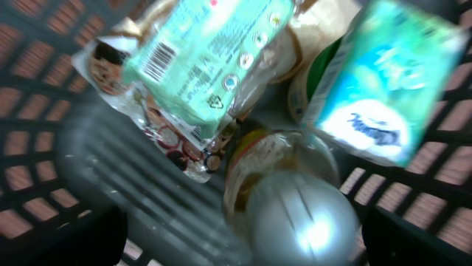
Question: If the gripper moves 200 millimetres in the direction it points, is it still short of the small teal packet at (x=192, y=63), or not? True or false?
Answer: False.

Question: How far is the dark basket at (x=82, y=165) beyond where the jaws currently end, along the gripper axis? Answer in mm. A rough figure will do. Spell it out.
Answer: One hundred fifteen millimetres.

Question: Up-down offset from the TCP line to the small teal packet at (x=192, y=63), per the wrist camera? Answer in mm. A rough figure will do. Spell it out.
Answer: Up by forty-three millimetres.

